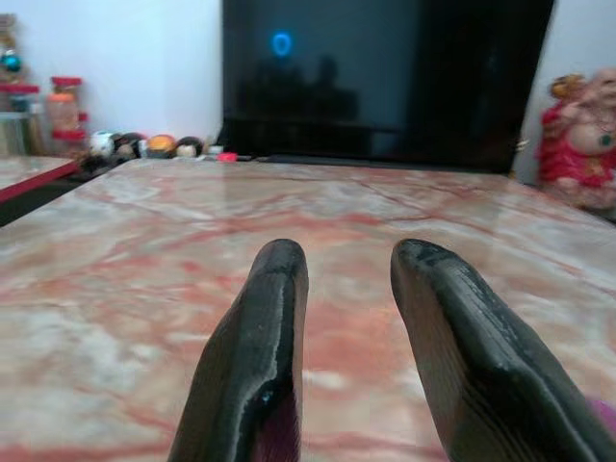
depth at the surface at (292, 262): 8.7 centimeters
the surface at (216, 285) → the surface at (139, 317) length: 7.7 centimeters
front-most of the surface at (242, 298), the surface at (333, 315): the surface at (242, 298)
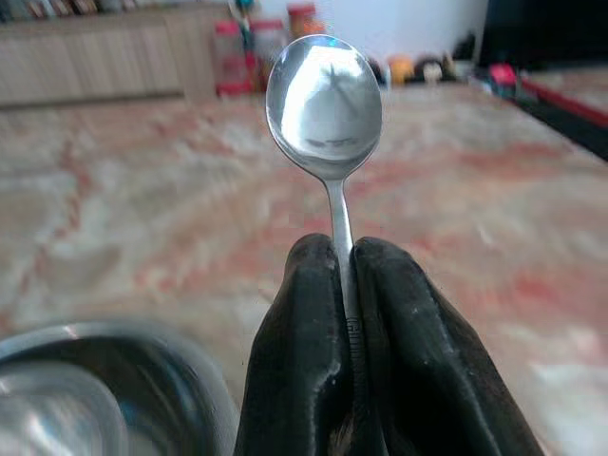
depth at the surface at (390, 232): 32.1 centimeters
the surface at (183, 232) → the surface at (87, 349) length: 18.0 centimeters
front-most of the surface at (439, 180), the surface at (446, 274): the surface at (446, 274)
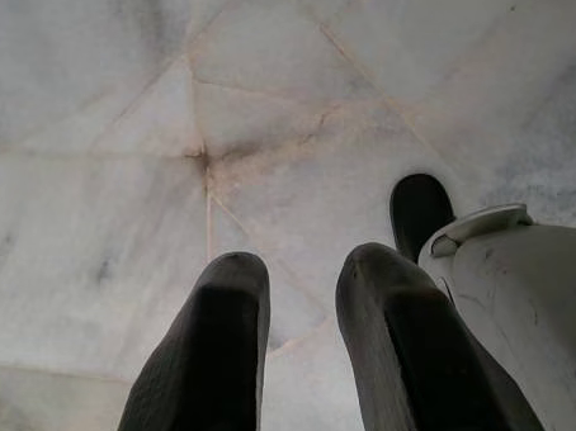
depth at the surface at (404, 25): 62.6 centimeters
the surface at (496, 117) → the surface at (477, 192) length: 8.9 centimeters
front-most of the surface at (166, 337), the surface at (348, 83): the surface at (166, 337)
